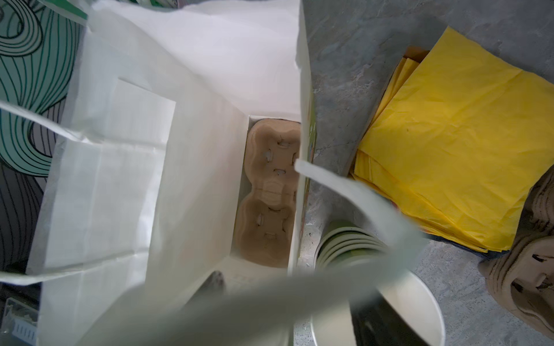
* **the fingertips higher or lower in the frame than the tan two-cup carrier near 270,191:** Lower.
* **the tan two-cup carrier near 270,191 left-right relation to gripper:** Left.
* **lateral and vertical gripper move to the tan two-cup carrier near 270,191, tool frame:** Left 21 mm; down 74 mm.
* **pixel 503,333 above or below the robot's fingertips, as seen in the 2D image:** Below.
